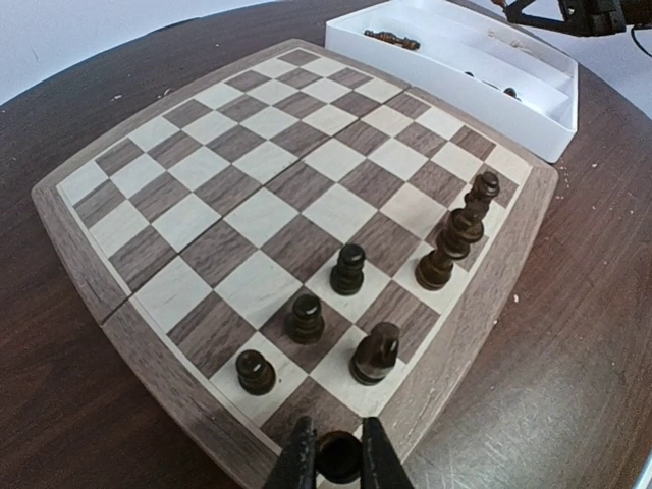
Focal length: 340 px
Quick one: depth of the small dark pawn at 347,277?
14.9 centimetres
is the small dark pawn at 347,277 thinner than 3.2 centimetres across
Yes
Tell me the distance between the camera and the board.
17.9 centimetres
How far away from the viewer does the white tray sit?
37.2 centimetres
